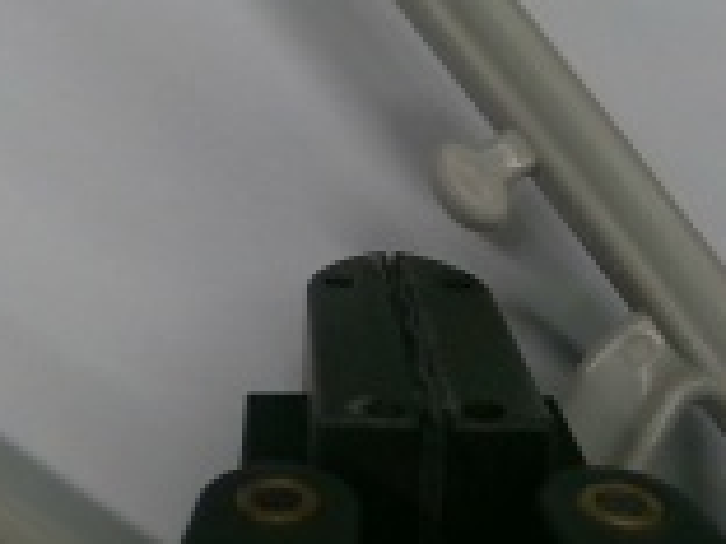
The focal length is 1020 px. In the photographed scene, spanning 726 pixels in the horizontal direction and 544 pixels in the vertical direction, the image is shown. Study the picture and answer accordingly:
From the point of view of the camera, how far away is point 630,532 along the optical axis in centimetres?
6.8

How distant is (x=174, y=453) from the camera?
11.1 cm

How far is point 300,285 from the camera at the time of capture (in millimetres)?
119

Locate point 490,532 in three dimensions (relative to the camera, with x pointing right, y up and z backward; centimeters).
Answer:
(0.9, -1.9, -7.6)

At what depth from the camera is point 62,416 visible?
110 millimetres

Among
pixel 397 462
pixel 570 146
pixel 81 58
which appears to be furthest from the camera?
pixel 81 58

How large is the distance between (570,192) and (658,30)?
0.046 m

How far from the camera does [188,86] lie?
0.123 m

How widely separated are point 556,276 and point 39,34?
6.8 centimetres

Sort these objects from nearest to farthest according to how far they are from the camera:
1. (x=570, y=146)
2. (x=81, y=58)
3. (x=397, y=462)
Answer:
(x=397, y=462) → (x=570, y=146) → (x=81, y=58)

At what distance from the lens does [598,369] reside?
9.7 cm

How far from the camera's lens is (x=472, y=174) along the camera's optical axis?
0.098 meters

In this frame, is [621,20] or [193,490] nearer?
[193,490]

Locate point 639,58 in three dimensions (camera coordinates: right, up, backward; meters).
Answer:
(0.035, 0.028, -0.133)

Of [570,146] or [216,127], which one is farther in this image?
[216,127]

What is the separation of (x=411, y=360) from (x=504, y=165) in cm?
2.7

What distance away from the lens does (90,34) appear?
0.402 ft

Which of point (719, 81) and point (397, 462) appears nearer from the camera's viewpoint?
point (397, 462)

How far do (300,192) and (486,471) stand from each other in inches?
2.17

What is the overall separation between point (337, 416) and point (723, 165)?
7.7cm

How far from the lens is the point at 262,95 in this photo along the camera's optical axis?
124 millimetres

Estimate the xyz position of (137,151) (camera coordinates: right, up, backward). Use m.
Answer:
(-0.027, 0.015, -0.120)
